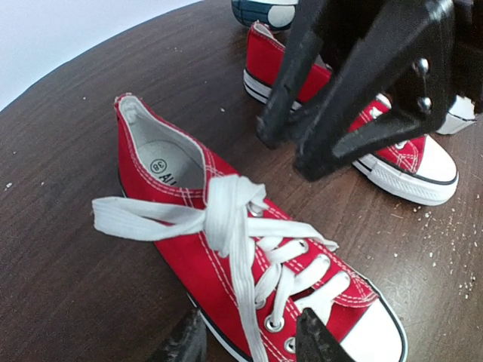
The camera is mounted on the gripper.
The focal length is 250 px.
How much approach distance remains between the fingertips and the shoe at column 168, row 209? [inches]
Answer:
In the gripper's forward direction, the gap from the tips to the shoe at column 168, row 209 measures 1.3 in.
For this frame, decide whether the end effector is aligned with the shoe at column 168, row 209 to within 0.9 in. Reply YES or NO.
Answer:
NO
does the white rubber toe cap at column 374, row 341 fall within 6.5 in of gripper tips
Reply YES or NO.
Answer:
YES
